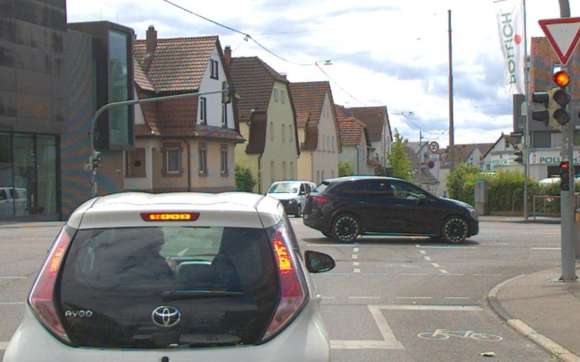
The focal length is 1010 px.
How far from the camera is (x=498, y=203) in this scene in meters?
47.8

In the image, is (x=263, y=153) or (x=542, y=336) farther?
(x=263, y=153)

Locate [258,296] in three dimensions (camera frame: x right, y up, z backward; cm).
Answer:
(-15, -53, -491)

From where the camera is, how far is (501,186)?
47.4m

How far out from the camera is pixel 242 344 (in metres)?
4.93

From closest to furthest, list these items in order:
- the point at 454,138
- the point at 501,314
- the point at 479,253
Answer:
the point at 501,314
the point at 479,253
the point at 454,138

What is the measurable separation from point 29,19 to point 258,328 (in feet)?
137

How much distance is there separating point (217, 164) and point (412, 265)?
4657 cm

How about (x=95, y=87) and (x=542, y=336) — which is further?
(x=95, y=87)

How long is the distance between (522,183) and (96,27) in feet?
74.2

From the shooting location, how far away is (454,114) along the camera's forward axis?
57641mm

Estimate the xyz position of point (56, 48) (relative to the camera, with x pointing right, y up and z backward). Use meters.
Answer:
(-10.64, 5.76, -46.47)

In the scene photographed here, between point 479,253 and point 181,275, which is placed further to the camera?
point 479,253

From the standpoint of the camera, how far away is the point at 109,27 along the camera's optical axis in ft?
170

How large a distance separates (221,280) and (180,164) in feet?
190

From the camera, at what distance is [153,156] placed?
61.8 metres

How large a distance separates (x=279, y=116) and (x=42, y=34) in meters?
35.1

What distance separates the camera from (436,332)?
35.3 ft

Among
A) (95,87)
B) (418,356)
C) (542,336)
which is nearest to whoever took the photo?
(418,356)

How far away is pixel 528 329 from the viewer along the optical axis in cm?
1082

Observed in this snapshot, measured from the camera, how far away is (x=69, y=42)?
4887 centimetres

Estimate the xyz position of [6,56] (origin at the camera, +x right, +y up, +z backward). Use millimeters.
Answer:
(-11827, 4970, -42670)

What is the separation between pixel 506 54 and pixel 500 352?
46.2 m
